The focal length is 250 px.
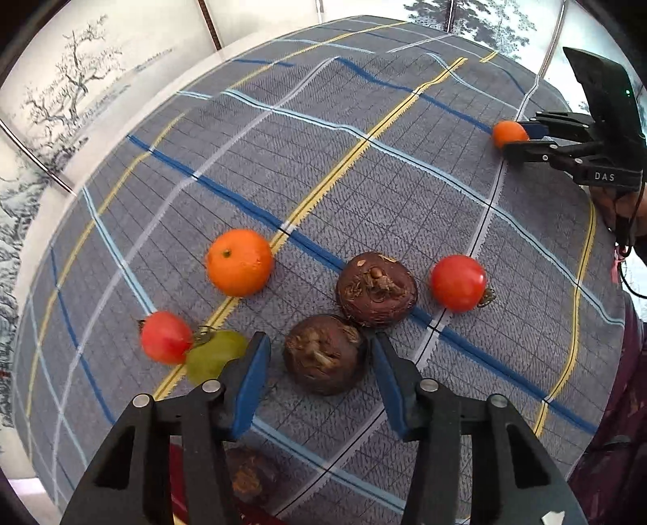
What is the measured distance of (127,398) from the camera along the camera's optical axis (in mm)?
127

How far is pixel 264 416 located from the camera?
12.1 centimetres

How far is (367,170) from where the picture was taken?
0.168 metres

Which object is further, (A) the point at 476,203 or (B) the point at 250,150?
(B) the point at 250,150

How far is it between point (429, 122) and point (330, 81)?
4.65 inches

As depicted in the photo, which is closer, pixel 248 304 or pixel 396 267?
pixel 396 267

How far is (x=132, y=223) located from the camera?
17.8 centimetres

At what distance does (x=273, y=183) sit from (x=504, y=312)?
18.1 cm

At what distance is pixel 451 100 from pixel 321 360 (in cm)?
27.6

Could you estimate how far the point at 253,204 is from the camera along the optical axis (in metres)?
0.166

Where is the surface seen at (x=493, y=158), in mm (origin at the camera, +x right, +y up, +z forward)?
(152, 102, 164)

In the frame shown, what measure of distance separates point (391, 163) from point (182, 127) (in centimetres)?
23.3

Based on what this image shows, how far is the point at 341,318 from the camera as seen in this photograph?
0.404 ft

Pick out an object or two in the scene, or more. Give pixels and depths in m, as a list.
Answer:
- red tomato [458, 282]: 0.111 m
- green fruit [213, 354]: 0.105 m
- dark brown fruit [324, 354]: 0.109 m

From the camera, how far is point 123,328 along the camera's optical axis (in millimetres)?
146

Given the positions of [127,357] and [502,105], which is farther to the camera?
[502,105]

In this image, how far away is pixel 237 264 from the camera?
0.123m

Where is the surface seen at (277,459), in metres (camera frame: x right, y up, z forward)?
(-0.025, -0.106, 0.111)
